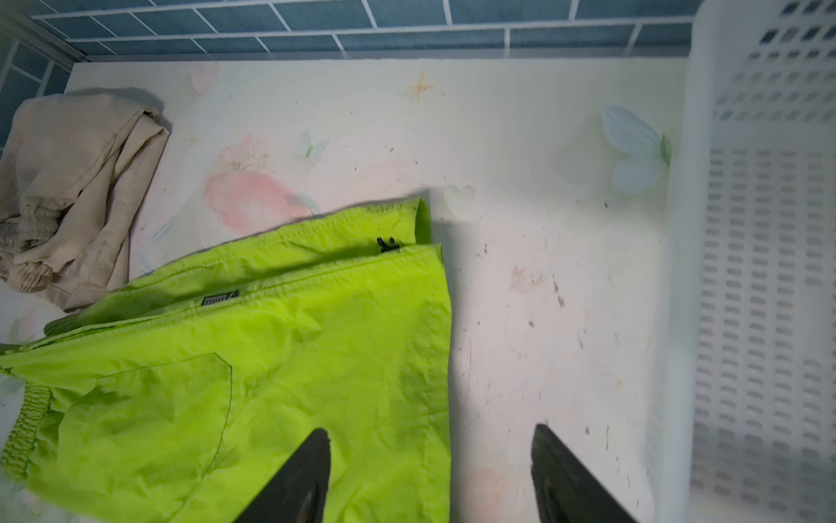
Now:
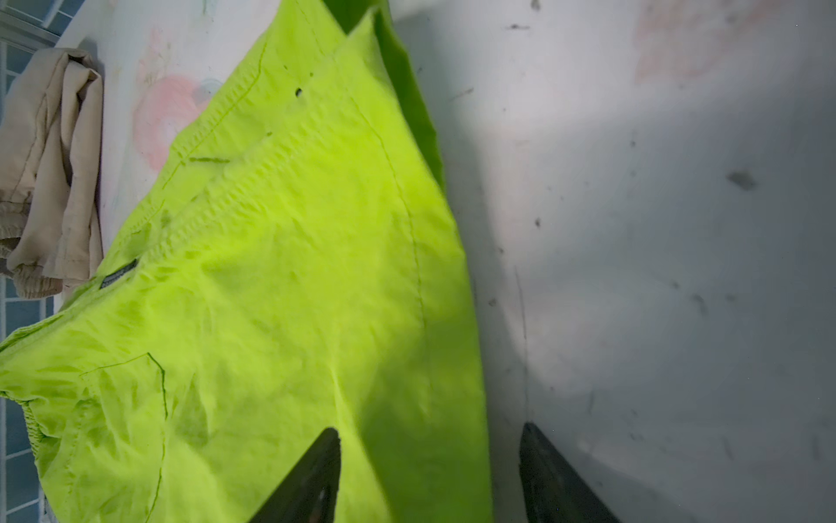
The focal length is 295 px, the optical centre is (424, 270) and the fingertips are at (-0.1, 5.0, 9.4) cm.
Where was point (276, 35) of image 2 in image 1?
[379, 212]
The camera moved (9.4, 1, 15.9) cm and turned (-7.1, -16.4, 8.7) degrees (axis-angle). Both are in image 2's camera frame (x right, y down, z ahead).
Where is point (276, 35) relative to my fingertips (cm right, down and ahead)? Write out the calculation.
In image 1: (379, 212)
Lens distortion: small
Corrected for the turn = (379, 212) rotated by (7.1, 16.4, -8.7) degrees = (452, 175)
Shift in x = 452 - 276 = 176 px
Pixels from centre = 452 - 424 = 28 px
Depth = (focal length * move right - pixels from centre * move ahead) / shift = (295 * 9.4 - 28 * 15.9) / 176 = (2773 - 445.2) / 176 = 2327.8 / 176 = 13.2 cm
Right of the camera ~ -6.6 cm
Down from the camera ~ -9.9 cm
From the fingertips = (right, down, depth) - fingertips = (-6.6, -9.9, 13.2) - (-0.1, 5.0, 9.4) = (-6.5, -14.9, 3.8) cm
Between the fingers? no
